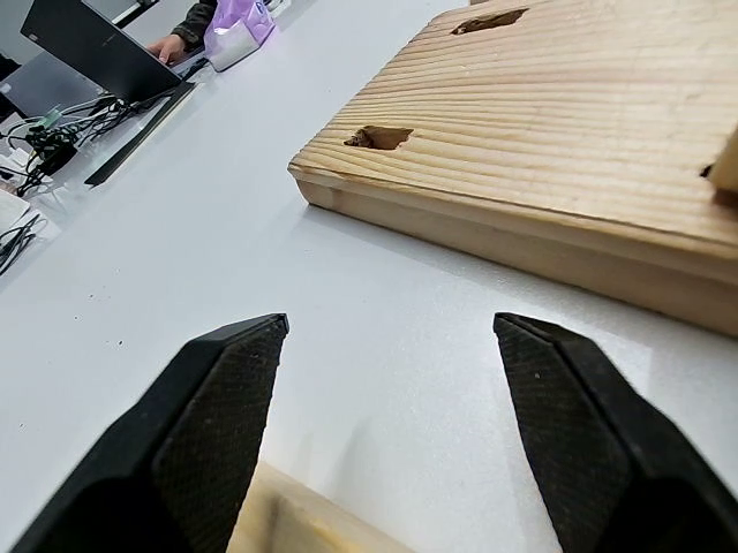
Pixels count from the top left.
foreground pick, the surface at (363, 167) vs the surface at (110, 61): The surface at (363, 167).
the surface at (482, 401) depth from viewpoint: 99mm.
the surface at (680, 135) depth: 93mm.
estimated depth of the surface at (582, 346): 68mm.
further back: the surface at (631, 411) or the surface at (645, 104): The surface at (645, 104).
